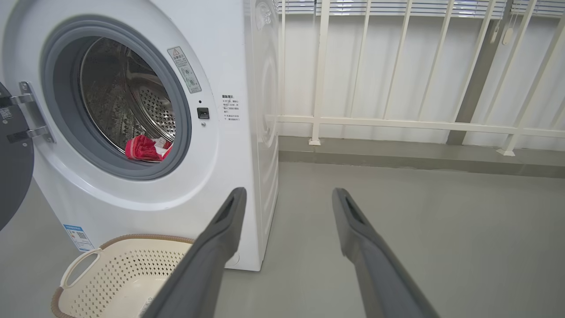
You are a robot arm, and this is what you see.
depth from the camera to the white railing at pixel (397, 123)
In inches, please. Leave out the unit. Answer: 51.2
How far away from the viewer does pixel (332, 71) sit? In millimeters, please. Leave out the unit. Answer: 1326
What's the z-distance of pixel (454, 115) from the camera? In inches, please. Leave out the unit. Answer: 47.9
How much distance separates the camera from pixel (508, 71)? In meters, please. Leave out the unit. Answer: 1.053
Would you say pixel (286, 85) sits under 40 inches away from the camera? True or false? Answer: False
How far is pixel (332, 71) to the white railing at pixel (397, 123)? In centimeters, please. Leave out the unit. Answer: 50.9
